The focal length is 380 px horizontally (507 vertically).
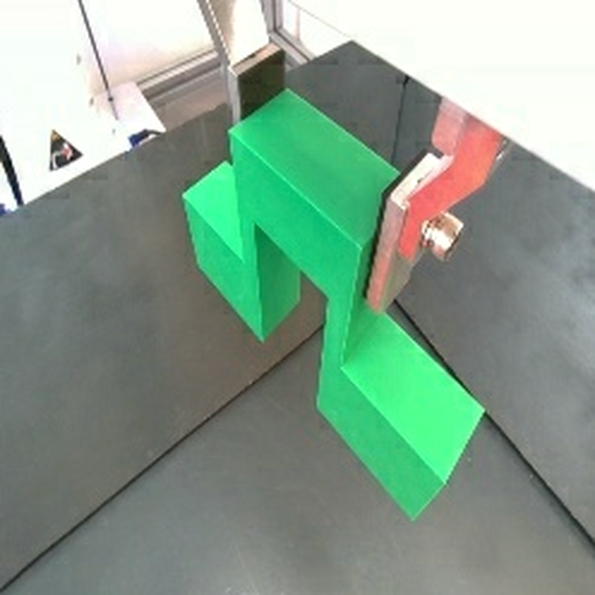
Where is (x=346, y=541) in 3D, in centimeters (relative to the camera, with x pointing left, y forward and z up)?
(-4.4, 33.8, -16.5)

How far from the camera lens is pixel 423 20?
0.226 ft

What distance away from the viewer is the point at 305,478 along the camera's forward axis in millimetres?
363

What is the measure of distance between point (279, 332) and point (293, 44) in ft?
1.885

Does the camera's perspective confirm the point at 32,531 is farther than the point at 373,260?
Yes

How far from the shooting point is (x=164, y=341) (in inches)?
14.00

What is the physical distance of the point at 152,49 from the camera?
70.4 cm

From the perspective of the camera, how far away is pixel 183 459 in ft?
1.216

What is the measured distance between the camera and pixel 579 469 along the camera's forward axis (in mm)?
338

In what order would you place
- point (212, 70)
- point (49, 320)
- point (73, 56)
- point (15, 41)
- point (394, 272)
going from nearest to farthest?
1. point (394, 272)
2. point (49, 320)
3. point (15, 41)
4. point (73, 56)
5. point (212, 70)

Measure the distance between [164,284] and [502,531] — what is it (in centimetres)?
35.5

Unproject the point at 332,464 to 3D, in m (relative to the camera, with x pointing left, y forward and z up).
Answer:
(-0.034, 0.369, -0.123)

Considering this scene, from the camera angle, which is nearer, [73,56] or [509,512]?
[509,512]

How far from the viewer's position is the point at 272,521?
0.345m

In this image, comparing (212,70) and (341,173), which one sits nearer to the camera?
(341,173)

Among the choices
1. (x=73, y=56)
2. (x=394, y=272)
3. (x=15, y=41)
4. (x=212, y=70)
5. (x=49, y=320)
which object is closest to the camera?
(x=394, y=272)

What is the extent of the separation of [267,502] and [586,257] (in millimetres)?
333

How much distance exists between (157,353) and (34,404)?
0.103 m

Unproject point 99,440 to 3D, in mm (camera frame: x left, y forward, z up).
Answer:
(180, 337, -98)

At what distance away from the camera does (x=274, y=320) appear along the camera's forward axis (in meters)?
0.224

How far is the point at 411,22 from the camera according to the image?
7.1cm

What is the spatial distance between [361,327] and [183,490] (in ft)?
0.887

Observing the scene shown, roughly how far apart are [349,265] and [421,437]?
0.215ft
